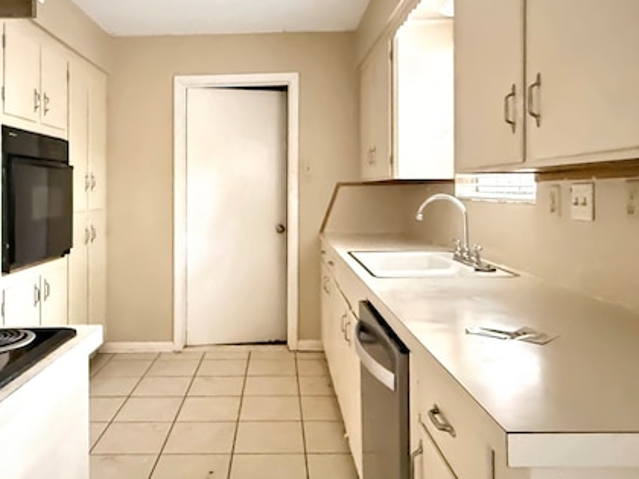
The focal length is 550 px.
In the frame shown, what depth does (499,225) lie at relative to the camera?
2377 millimetres

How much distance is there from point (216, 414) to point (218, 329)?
55.4 inches

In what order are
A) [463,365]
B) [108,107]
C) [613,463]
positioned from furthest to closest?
[108,107] → [463,365] → [613,463]

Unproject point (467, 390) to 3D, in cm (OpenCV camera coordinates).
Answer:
(24, 25, 94)

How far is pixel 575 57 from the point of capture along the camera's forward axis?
1232mm

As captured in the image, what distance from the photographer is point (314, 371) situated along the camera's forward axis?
3.87m

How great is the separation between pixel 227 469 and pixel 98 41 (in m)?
3.04

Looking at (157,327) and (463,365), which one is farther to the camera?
(157,327)

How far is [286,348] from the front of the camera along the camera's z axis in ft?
14.4

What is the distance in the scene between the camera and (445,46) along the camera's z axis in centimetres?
294

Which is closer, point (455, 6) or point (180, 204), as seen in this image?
point (455, 6)

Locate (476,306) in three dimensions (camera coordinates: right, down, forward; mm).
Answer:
(431, 184, 1592)

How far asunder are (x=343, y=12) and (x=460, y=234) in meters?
1.86

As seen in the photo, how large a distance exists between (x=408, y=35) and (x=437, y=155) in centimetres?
65

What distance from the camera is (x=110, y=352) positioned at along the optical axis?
13.9ft

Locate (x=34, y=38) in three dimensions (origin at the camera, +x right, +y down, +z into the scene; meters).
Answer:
(-1.58, -1.11, 2.90)

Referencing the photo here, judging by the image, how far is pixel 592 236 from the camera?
66.6 inches

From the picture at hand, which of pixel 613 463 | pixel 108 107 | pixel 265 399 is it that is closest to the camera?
pixel 613 463

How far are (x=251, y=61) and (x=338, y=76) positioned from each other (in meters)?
0.68

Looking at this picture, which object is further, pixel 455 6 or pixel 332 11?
pixel 332 11

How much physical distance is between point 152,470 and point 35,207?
1.52 meters

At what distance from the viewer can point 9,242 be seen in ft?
8.57

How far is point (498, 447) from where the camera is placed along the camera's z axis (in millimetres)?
815
